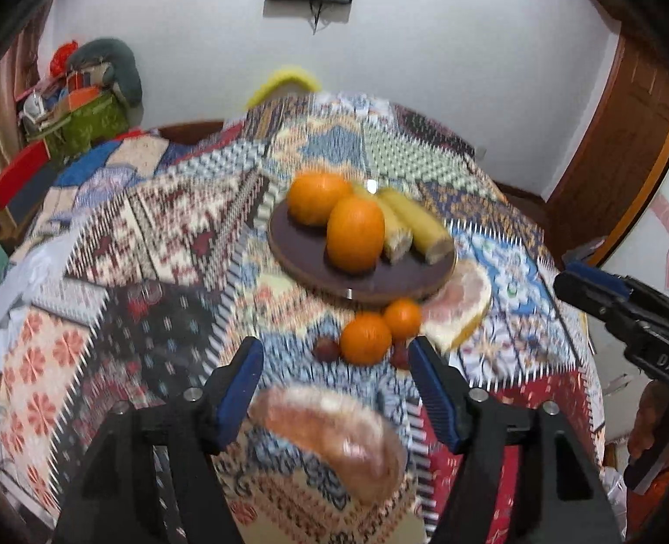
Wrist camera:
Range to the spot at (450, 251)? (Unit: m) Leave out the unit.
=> 0.256
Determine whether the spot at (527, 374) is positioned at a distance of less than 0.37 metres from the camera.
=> Yes
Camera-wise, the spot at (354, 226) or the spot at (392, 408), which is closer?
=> spot at (392, 408)
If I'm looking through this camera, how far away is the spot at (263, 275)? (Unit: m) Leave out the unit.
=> 0.218
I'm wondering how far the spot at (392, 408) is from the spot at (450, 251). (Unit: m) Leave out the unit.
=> 0.168
